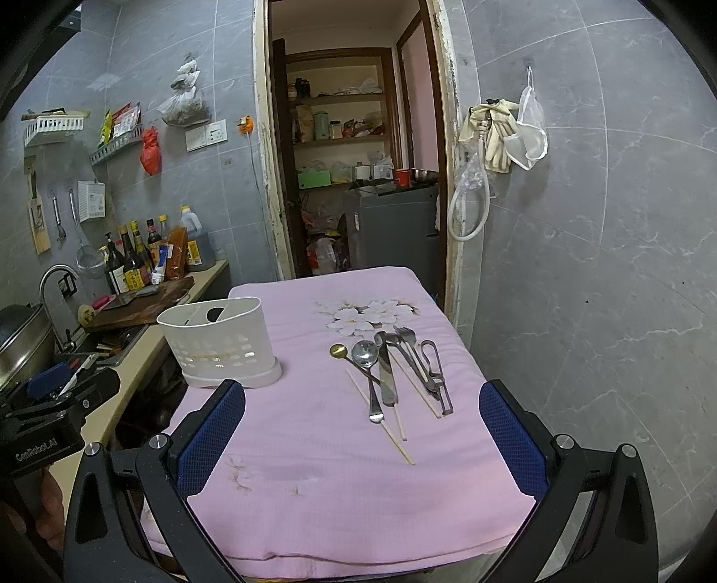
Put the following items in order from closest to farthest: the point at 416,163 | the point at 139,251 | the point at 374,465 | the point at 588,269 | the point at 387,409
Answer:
the point at 374,465
the point at 387,409
the point at 588,269
the point at 139,251
the point at 416,163

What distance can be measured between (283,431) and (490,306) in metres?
1.03

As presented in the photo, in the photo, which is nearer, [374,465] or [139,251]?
[374,465]

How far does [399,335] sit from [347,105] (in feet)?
7.21

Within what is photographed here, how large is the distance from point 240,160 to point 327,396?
2.901 feet

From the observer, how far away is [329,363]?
0.43 metres

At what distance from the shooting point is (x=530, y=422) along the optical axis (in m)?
0.07

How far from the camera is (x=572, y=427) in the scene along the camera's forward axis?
587 mm

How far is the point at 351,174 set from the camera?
2050 millimetres

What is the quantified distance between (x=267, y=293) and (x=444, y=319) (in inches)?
16.67

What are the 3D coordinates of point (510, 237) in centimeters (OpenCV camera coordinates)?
(54.1, -23.7, 87.1)

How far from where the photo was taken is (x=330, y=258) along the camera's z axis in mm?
1933

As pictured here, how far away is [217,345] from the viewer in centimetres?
35.3

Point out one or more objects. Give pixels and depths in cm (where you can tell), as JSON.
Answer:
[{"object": "tiled wall", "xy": [604, 268]}, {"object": "steel spoon", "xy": [365, 354], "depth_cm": 43.6}, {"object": "small gold spoon", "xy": [339, 350], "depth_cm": 45.2}, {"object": "white slotted utensil caddy", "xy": [220, 343], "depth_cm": 35.2}, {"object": "knife", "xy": [386, 376], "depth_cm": 39.3}]

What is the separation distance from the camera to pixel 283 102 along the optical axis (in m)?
1.37

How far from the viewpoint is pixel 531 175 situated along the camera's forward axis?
66.7cm

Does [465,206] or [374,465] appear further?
[465,206]

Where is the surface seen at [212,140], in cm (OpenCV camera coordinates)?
(-53.8, -59.0, 77.0)
